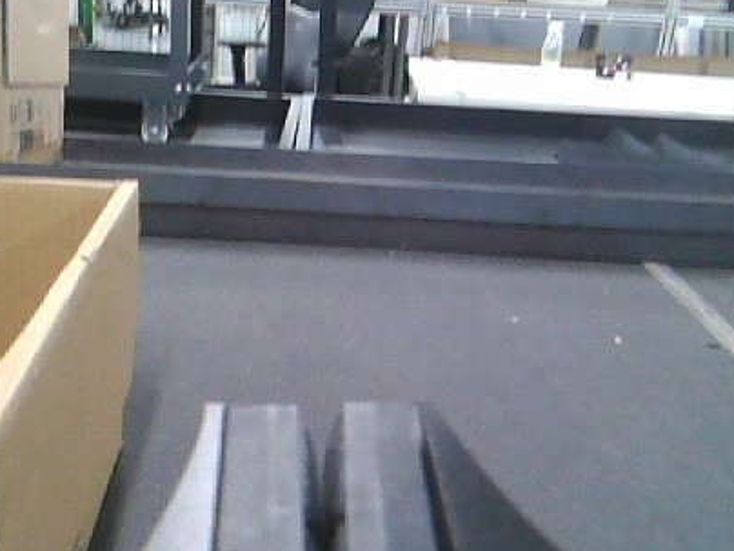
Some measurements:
By my estimate, the surface at (242, 530) is 0.087 metres from the camera.
The distance from the camera to the surface at (297, 237) is 1.018 metres.
The depth of the surface at (458, 142) is 1.941 metres.
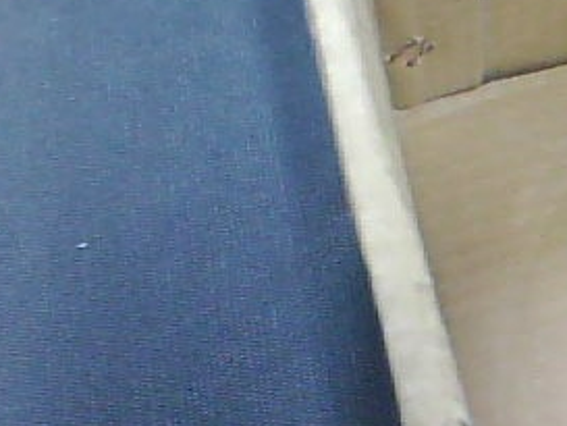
By my estimate, the surface at (518, 100) is 0.347 metres from the camera.
The distance from the camera to the surface at (57, 422) is 0.369 metres.
The depth of the surface at (362, 50) is 0.123 metres.
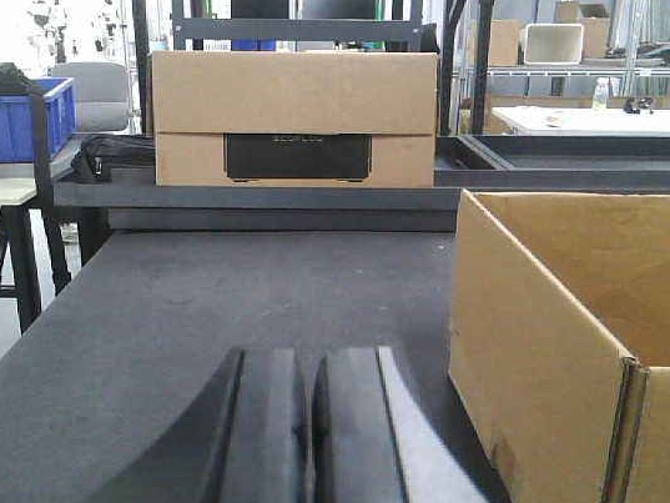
By my estimate, the surface at (330, 438) is 0.079 metres from the camera.
The distance from the camera to the surface at (592, 122) is 2.394 metres.
The depth of the surface at (11, 348) is 0.665 metres.
